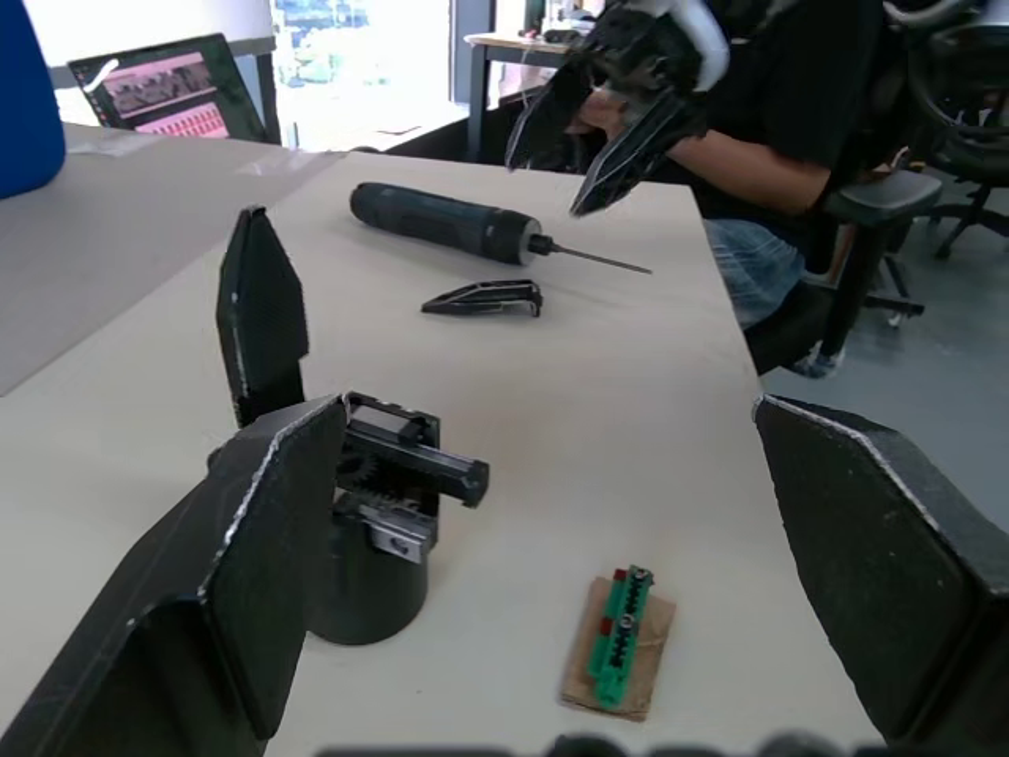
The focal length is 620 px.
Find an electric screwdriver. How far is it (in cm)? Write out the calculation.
Position in the image: (489, 232)
Edges: (350, 197), (650, 272)
Size in the image = sqrt((650 - 350)**2 + (272 - 197)**2) = 309 px
Real size ~ 25.9 cm
Distance = focal length * real size / size in the image = 620 * 25.9 / 309 = 52.0 cm
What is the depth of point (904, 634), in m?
0.066
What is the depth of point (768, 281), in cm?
94.5
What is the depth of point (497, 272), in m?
0.470
